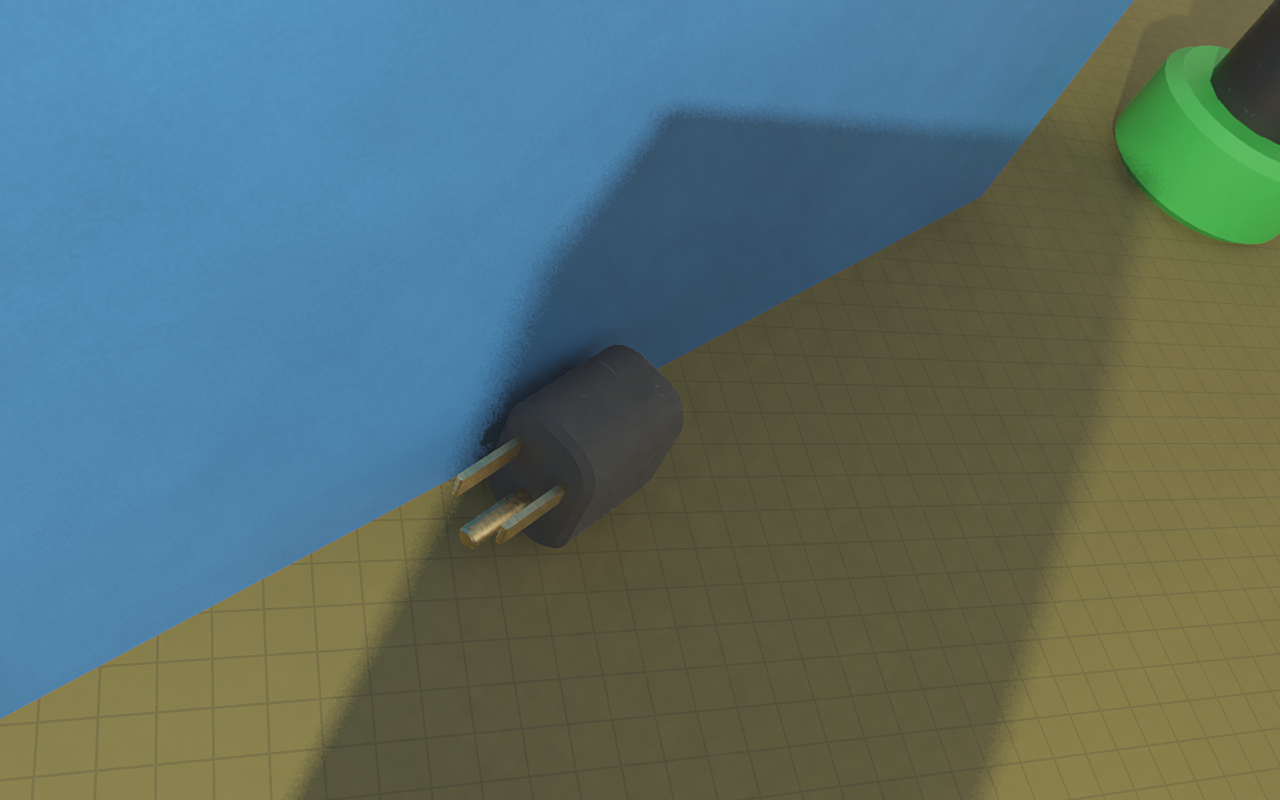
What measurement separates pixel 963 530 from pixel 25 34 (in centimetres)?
23.8

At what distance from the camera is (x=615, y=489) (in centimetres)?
23.2

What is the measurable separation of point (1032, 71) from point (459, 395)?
0.182 m

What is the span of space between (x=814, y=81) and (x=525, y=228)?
0.219 ft

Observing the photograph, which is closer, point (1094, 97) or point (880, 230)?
point (880, 230)

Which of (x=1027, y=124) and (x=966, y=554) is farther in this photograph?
(x=1027, y=124)

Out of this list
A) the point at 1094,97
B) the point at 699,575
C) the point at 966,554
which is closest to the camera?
the point at 699,575

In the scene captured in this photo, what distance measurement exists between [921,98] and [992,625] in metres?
0.122

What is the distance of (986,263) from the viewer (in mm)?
351

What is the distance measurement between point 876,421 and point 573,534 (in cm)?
9.9

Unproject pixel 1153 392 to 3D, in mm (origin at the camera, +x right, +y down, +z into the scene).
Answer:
(151, -2, 341)

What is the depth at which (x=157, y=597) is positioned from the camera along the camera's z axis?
0.640 feet

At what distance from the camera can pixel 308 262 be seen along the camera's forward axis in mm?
149

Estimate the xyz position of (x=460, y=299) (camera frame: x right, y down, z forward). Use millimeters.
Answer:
(-29, -16, 185)

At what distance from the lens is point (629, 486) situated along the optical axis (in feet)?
0.787

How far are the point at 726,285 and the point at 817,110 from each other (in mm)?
55

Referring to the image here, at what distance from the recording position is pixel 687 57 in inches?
6.86

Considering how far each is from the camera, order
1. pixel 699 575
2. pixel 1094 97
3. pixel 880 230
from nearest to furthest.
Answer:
1. pixel 699 575
2. pixel 880 230
3. pixel 1094 97

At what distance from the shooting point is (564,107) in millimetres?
162

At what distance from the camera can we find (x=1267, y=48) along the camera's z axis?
369 millimetres

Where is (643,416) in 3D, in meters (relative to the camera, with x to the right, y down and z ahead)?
(0.001, 0.003, 0.227)

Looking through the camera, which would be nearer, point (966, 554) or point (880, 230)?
point (966, 554)

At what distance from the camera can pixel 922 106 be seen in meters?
0.264
